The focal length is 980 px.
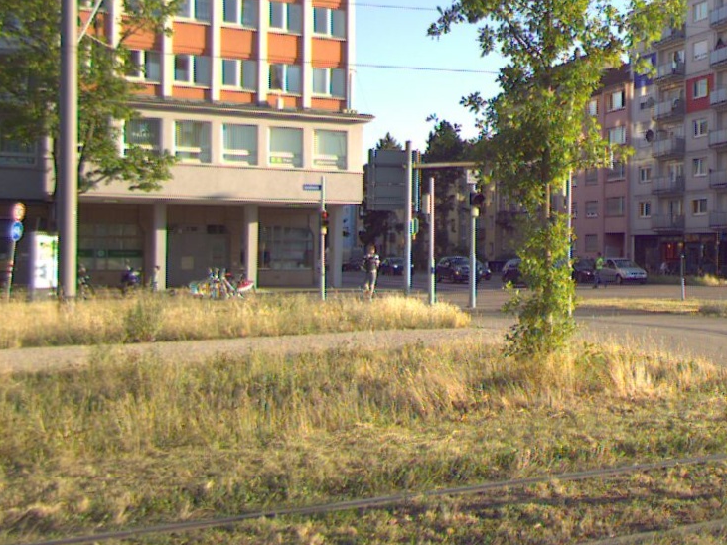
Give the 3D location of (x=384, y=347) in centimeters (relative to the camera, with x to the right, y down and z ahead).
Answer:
(32, 96, 1321)

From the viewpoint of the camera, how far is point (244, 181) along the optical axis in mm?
47200

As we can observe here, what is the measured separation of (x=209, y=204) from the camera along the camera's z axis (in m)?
53.4

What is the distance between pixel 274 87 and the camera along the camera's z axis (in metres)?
47.9

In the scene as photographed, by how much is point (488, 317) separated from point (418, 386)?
8299mm

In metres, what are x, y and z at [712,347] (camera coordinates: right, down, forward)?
(4.58, 0.98, 12.38)

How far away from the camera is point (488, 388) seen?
31.1ft

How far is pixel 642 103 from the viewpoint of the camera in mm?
75611

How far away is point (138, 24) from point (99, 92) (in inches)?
121

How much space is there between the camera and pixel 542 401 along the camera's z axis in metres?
9.13

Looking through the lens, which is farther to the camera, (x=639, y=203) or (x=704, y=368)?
(x=639, y=203)

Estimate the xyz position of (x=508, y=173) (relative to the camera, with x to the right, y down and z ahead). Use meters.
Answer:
(1.52, -1.00, 10.16)

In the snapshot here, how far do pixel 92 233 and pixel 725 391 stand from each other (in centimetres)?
4656

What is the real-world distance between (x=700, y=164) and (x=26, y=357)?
205 ft

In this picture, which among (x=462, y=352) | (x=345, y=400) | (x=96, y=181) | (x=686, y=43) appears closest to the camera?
(x=345, y=400)

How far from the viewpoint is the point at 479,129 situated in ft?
34.5

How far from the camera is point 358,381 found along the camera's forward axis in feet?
35.7

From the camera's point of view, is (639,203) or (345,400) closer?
(345,400)

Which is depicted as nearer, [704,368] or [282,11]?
[704,368]

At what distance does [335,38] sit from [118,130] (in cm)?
1070

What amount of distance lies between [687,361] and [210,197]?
44196mm

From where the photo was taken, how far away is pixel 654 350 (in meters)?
12.0

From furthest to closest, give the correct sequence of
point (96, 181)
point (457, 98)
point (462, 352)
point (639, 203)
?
point (639, 203), point (96, 181), point (462, 352), point (457, 98)
